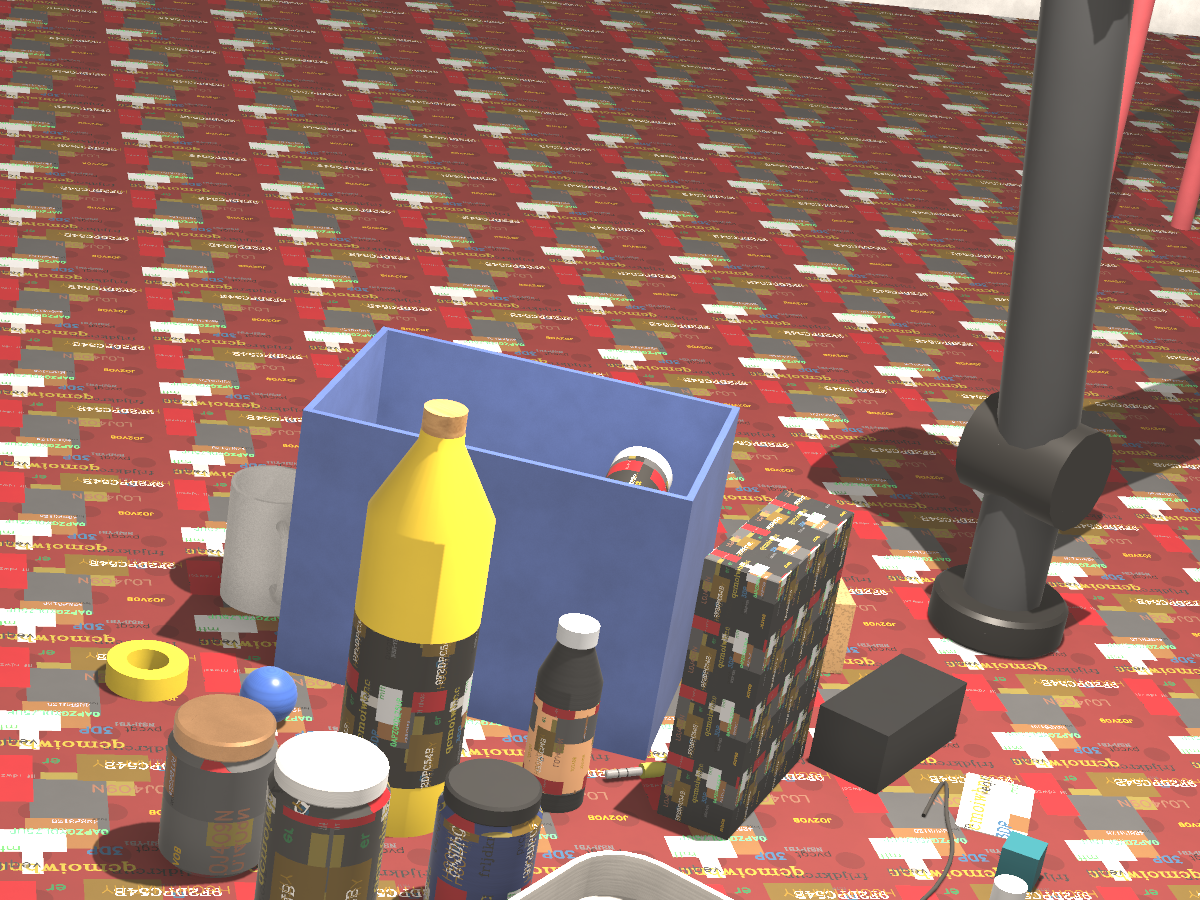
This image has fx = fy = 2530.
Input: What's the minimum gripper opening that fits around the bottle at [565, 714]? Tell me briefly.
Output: Somewhere near 0.05m.
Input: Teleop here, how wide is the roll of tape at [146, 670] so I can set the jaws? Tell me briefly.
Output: About 0.06m across.
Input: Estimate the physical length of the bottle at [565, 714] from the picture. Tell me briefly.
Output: 0.15m end to end.
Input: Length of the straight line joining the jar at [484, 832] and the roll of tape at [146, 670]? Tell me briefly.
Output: approx 0.38m
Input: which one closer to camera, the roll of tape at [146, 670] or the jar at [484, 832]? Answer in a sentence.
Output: The closer one is the jar.
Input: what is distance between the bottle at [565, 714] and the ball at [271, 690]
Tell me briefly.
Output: Best guess: 0.23m.
